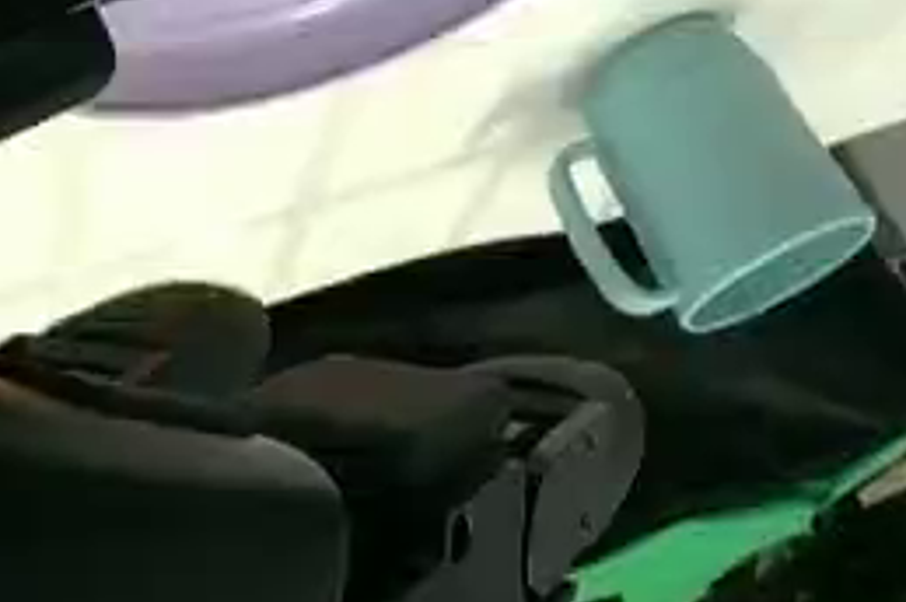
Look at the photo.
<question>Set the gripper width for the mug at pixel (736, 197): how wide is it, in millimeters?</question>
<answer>91</answer>
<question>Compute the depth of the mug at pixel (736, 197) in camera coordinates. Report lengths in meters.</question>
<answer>0.464</answer>
